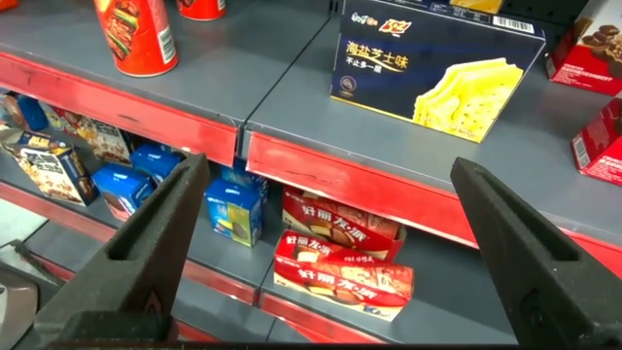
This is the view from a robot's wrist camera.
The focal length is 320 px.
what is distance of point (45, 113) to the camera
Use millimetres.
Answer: 814
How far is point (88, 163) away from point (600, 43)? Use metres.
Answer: 0.975
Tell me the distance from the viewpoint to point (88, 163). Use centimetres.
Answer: 77.3
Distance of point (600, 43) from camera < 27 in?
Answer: yes
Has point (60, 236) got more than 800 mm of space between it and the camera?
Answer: yes
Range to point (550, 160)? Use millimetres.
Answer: 318
